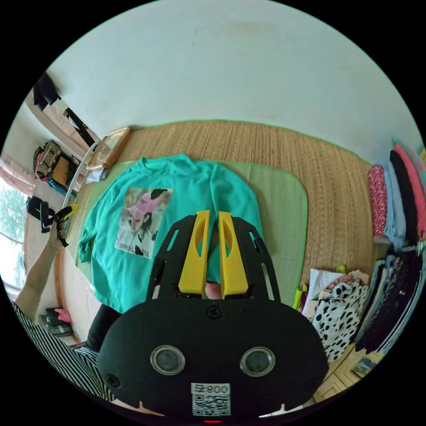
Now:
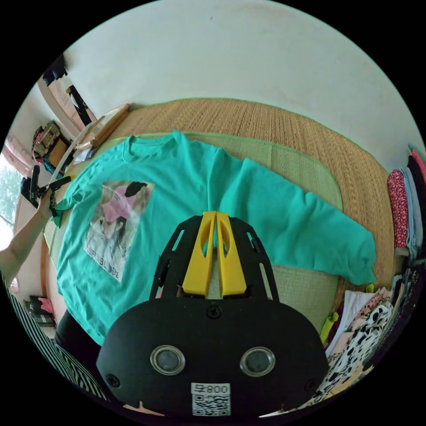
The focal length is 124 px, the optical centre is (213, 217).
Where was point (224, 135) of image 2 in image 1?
[215, 160]
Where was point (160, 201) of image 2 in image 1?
[177, 214]
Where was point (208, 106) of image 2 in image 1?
[201, 131]
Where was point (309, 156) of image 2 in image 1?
[282, 169]
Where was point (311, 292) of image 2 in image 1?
[282, 267]
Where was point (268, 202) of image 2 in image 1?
[246, 209]
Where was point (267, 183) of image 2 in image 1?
[246, 197]
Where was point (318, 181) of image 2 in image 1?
[286, 189]
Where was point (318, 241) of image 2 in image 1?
[283, 232]
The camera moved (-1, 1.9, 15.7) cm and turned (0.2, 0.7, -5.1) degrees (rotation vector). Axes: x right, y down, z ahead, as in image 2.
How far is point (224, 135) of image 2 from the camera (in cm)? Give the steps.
In image 1: (215, 160)
Lens distortion: too large to triangulate
Depth by eye ~ 33.8 cm
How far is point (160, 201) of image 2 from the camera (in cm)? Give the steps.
In image 1: (177, 214)
Lens distortion: small
Corrected for the turn = (177, 214) rotated by (-0.2, -0.7, 5.1) degrees = (176, 211)
Parallax in x = 176 - 160 = 16 px
Pixels from centre = 176 - 213 = -37 px
Depth = (focal length * move right - pixels from centre * move ahead) / parallax = (124 * (-1) - (-37) * 15.7) / 16 = (-124 - (-580.9)) / 16 = 456.9 / 16 = 28.6 cm
